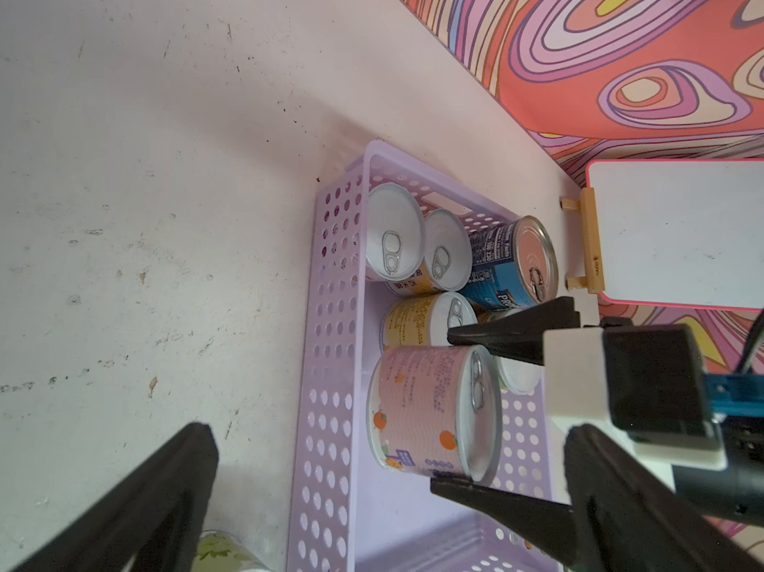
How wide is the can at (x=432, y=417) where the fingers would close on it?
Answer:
8.7 cm
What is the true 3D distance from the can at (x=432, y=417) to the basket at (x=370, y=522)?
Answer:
15.6 cm
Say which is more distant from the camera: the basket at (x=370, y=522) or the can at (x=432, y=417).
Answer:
the basket
